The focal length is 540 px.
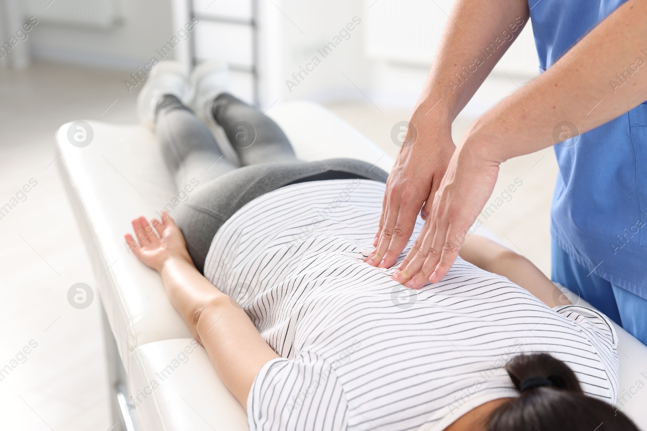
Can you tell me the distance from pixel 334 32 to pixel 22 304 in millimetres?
2765

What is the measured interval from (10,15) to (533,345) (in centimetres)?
451

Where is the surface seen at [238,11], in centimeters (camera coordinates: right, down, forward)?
(-59, -141, 372)

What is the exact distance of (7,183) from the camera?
2.64 metres

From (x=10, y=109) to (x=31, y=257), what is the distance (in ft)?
6.05

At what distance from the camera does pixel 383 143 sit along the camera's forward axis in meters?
3.25

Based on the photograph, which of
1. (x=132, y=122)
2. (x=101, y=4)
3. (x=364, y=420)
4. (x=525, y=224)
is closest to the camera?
(x=364, y=420)

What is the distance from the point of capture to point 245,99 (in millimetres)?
3865

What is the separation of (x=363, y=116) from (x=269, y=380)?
10.1ft

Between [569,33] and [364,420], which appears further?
[569,33]

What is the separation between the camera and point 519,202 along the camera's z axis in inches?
104

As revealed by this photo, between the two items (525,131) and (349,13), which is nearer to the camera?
(525,131)

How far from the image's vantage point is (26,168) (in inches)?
110

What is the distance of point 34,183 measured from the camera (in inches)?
105

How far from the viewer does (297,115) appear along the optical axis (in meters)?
1.87

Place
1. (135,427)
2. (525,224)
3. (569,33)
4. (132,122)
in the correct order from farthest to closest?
(132,122), (525,224), (135,427), (569,33)

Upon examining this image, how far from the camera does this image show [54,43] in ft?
14.6

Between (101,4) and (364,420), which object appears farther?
(101,4)

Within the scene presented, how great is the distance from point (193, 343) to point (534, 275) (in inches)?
27.4

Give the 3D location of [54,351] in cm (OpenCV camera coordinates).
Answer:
(-85, 43, 169)

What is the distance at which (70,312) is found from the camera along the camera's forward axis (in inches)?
72.7

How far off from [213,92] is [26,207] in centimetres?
115

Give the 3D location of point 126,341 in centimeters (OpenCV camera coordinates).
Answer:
(-39, 25, 105)
